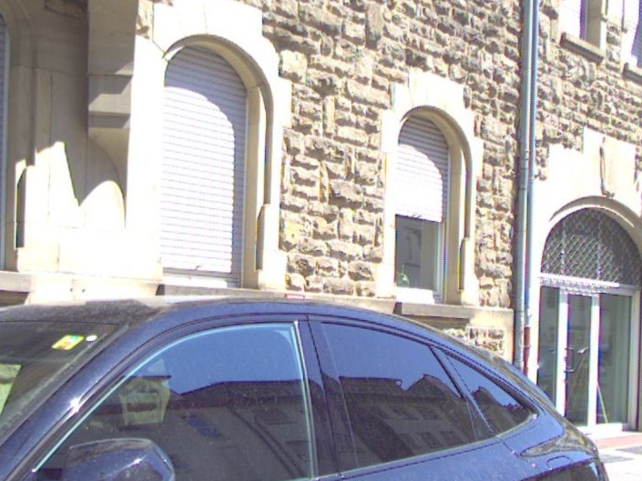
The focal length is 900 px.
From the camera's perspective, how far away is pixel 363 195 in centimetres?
921

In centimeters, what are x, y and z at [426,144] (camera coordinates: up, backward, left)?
(100, -1047, -112)

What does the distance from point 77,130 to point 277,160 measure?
212cm

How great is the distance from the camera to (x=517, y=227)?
11.4 m

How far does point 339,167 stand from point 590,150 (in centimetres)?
519

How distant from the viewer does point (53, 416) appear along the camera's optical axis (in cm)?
338

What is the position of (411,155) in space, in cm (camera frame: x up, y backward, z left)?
(87, -1025, -93)

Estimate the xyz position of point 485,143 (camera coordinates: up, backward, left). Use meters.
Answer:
(1.05, -11.04, -1.84)

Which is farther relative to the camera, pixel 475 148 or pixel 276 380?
pixel 475 148

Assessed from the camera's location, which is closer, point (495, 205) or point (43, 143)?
point (43, 143)

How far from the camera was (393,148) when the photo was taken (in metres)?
9.65

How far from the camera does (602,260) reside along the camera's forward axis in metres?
13.7

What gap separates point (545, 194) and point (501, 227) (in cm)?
119

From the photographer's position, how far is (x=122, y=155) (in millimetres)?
6996

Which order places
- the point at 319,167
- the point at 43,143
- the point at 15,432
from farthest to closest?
the point at 319,167 → the point at 43,143 → the point at 15,432

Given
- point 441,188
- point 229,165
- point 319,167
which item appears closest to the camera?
point 229,165

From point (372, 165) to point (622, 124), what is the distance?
5497 mm

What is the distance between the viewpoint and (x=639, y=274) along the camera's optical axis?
1479 centimetres

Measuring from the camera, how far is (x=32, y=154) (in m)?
6.46

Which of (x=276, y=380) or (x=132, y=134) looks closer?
(x=276, y=380)

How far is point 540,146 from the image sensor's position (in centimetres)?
1196

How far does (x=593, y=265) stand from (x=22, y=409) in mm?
13934

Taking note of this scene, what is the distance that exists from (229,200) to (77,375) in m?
6.34
